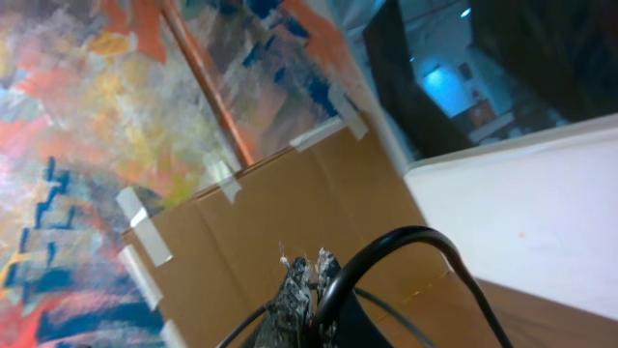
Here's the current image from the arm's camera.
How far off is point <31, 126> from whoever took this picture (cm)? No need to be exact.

82 centimeters or so.

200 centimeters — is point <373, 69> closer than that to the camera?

yes

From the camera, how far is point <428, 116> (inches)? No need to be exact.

I'd estimate 36 inches.

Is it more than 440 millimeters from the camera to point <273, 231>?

yes

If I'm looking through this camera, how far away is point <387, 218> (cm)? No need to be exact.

I'd estimate 100 centimeters.

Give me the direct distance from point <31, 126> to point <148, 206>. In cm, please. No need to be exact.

36 centimeters

